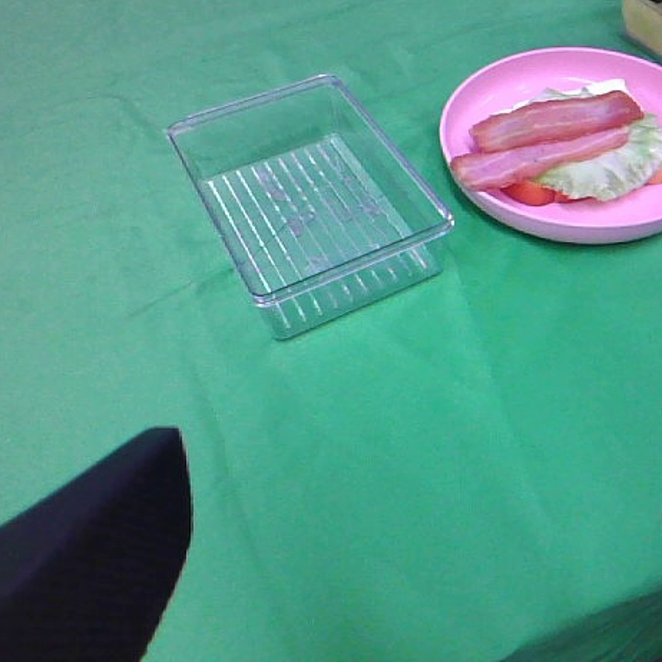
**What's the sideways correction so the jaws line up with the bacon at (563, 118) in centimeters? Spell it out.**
Right eleven centimetres.

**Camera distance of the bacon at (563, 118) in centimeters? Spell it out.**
Fifty-three centimetres.

